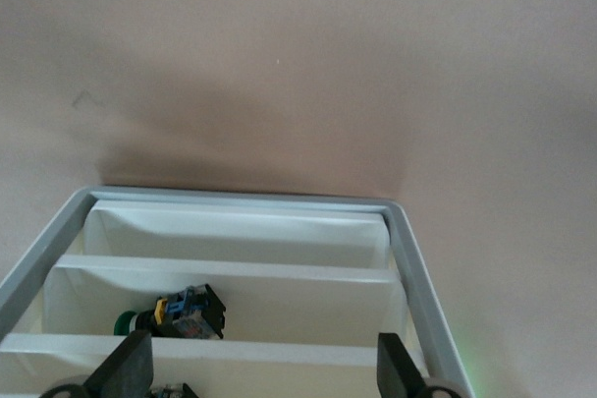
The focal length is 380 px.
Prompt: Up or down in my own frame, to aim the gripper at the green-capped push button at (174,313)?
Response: Down.

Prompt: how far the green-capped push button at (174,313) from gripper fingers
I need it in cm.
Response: 13.4 cm.

